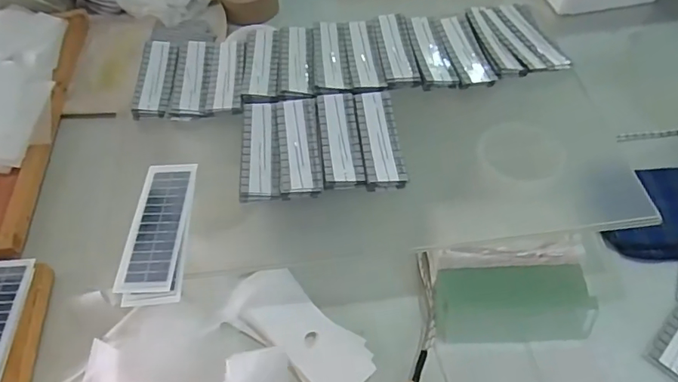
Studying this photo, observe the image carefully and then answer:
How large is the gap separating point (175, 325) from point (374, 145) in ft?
0.860

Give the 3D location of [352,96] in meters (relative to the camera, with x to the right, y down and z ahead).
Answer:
(0.016, -0.107, 0.559)

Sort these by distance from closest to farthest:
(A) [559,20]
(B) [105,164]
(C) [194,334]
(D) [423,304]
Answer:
(C) [194,334], (D) [423,304], (B) [105,164], (A) [559,20]

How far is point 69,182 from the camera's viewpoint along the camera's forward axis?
0.679m

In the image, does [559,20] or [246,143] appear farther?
[559,20]

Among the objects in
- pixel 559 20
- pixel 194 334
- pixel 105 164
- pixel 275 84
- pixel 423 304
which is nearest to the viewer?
pixel 194 334

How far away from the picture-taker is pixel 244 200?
49.0cm

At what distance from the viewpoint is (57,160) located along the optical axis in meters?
0.684

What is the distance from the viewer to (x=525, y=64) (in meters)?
0.574

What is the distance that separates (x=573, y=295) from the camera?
1.562ft

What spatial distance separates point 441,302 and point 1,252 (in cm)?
48.8

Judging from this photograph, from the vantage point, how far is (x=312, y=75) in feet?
1.918

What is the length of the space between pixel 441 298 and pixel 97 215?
0.475 meters

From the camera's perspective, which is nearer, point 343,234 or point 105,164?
point 343,234

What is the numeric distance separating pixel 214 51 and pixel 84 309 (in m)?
0.340

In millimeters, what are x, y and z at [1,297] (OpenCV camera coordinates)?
(-349, 110, 512)

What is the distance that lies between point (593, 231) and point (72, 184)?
66.4cm

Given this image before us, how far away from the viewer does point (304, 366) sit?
46.6 cm

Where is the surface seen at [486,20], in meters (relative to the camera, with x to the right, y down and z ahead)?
(0.188, -0.218, 0.632)

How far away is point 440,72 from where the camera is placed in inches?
22.60

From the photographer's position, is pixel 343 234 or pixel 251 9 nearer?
pixel 343 234

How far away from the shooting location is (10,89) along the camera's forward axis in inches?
26.45

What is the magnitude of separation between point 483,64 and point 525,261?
239 mm
